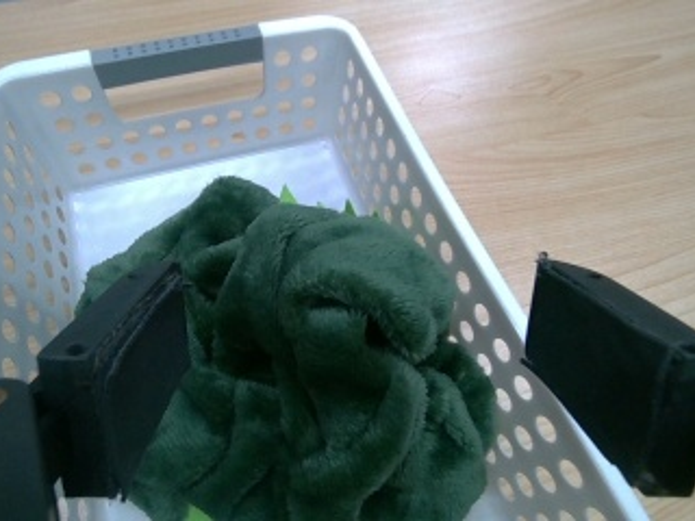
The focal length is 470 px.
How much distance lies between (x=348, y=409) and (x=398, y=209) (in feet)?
0.357

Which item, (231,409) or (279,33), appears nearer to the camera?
(231,409)

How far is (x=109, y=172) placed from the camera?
0.252m

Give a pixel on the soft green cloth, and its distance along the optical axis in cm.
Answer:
(316, 359), 12.8 cm

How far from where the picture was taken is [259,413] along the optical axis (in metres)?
0.157

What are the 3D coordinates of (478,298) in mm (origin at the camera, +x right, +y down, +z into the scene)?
(47, 14, 175)

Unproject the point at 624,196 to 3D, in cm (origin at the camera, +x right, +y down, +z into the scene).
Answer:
(16.6, -3.9, 29.7)

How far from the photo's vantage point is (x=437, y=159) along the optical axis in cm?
29.7

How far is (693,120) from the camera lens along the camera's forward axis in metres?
0.338

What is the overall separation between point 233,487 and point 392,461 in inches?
2.28

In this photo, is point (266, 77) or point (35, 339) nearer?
point (35, 339)

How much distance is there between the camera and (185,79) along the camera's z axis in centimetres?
30.6

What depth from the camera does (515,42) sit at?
0.366m

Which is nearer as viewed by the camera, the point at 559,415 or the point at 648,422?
the point at 648,422

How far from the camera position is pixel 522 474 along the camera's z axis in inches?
6.89

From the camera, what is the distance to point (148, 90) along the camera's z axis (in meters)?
0.294

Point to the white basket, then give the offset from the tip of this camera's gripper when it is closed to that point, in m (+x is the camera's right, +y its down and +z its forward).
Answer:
[20, 218], offset (-0.135, -0.025, 0.069)

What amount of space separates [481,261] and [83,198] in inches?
8.36

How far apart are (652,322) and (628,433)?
0.057 ft
